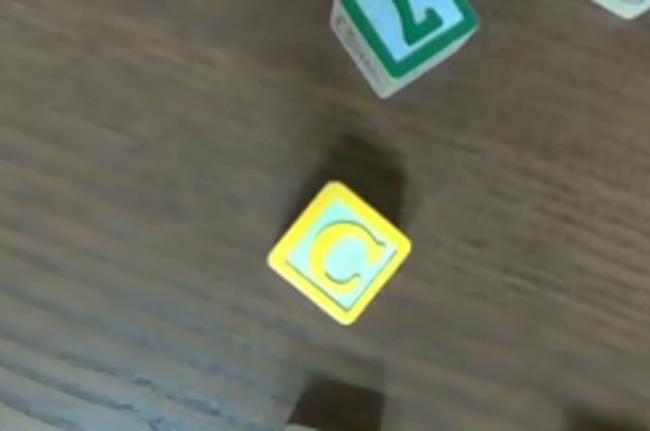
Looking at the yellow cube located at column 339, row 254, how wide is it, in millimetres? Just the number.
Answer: 29
